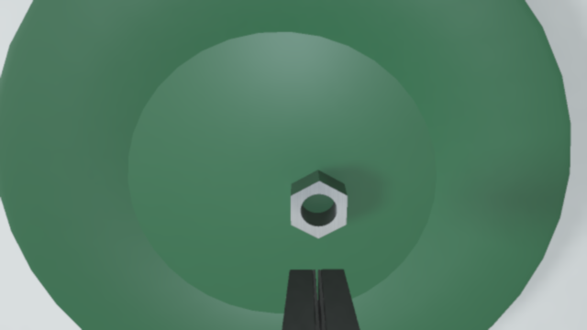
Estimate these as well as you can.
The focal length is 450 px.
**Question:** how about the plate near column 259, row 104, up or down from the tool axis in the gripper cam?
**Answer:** up

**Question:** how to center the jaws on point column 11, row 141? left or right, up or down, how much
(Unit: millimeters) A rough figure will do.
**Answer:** 132 millimeters to the left, then 37 millimeters up

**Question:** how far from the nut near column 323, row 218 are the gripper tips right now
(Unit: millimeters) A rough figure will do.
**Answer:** 56 millimeters

